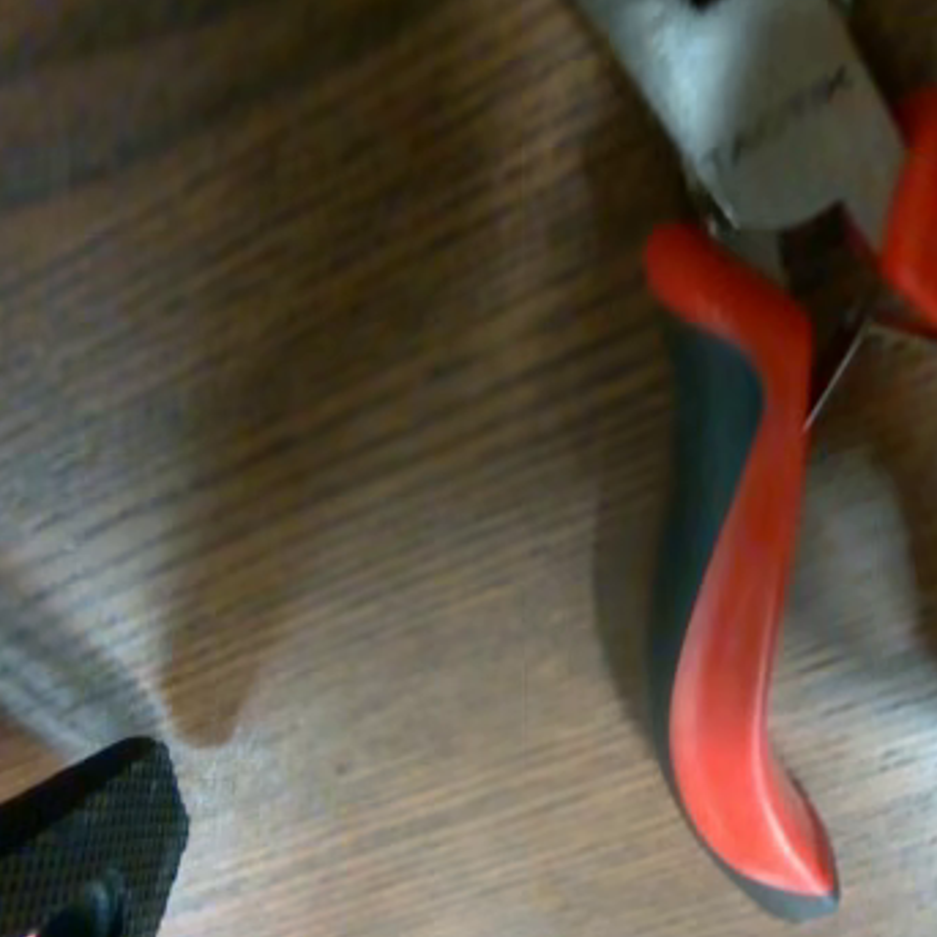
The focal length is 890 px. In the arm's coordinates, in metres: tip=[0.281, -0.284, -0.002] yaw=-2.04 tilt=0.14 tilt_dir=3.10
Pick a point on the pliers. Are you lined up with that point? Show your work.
Pliers: pixel (733, 50)
Where the gripper would land: (596, 731)
Offset right in the image ≈ 0.009 m
Offset up in the image ≈ 0.072 m
Image right, in the arm's axes = (cos(yaw), sin(yaw)) = (cos(-2.04), sin(-2.04)) = (-0.452, -0.892)
Image up, in the arm's axes = (-sin(yaw), cos(yaw)) = (0.892, -0.452)
Move = offset right · image right + offset up · image up = 0.009 · (-0.452, -0.892) + 0.072 · (0.892, -0.452) = (0.060, -0.041) m
New position = tip + move = (0.281, -0.284) + (0.060, -0.041) = (0.341, -0.325) m
Distance to move = √(0.060² + (-0.041)²) = 0.073 m
Lined up (within 0.02 m)? 0.073 ≥ 0.02, so no
